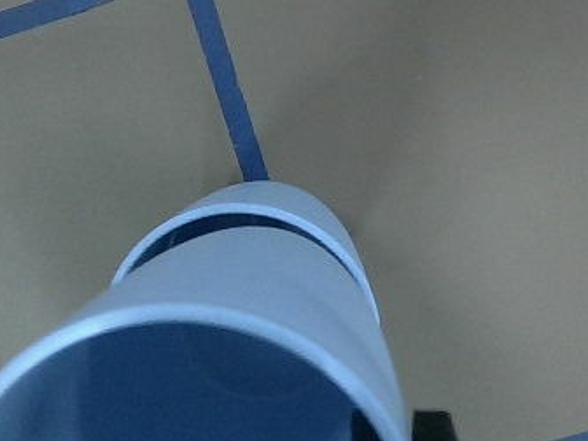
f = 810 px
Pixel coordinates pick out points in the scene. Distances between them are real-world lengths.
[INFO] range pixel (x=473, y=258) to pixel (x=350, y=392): 0.204 metres.
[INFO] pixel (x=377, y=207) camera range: 0.326 metres.
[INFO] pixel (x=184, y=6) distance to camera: 0.314 metres.
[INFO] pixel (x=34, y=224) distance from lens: 0.337 metres.
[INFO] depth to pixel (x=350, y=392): 0.135 metres.
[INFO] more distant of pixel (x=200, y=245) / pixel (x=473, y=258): Pixel (x=473, y=258).
